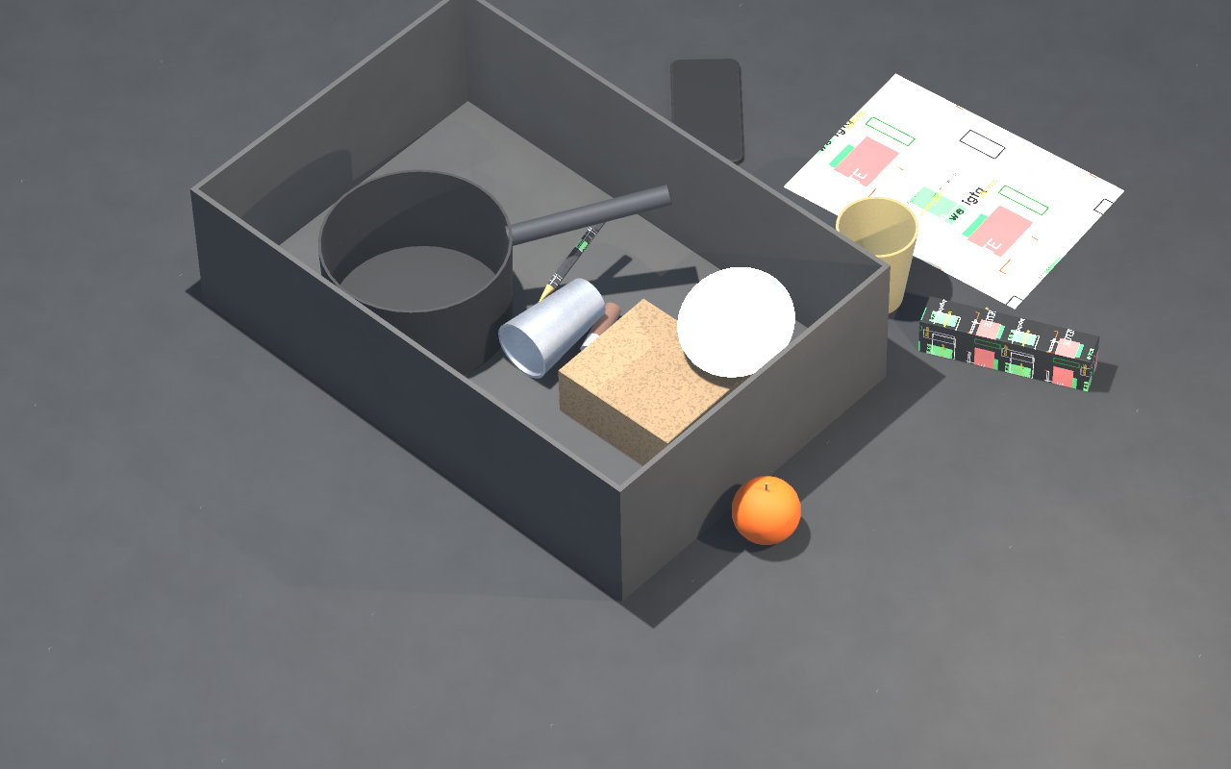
Query: How far away does the box @ (x=1008, y=343) sit from the point where this was shot?
Result: The depth is 5.00 m.
Query: camera to the phone @ (x=709, y=103) distance pls
Result: Its depth is about 5.28 m.
Query: For this image, determine the depth of the pot @ (x=443, y=256).
Result: Close to 5.14 m.
Query: distance camera the spot at (x=197, y=158)
Result: 5.25 m, roughly.
Query: distance the phone @ (x=709, y=103) and the box @ (x=1008, y=343)
Result: Best guess: 0.49 m.
Query: Give me the range from the camera to the spot at (x=463, y=451).
Result: The spot at (x=463, y=451) sits about 4.89 m away.
Query: Report the depth value at the spot at (x=575, y=443).
Result: Roughly 4.97 m.
Query: Tell me how far into the scene the spot at (x=653, y=298) sits, measured from the camera.
Result: The camera is 5.10 m from the spot at (x=653, y=298).
